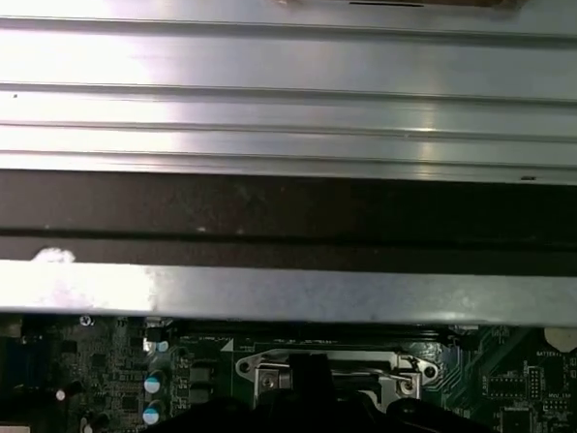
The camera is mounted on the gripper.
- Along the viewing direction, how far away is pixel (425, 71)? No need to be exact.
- about 23cm
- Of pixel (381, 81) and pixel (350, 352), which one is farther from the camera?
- pixel (381, 81)
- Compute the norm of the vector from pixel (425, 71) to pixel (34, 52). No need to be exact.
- about 23cm
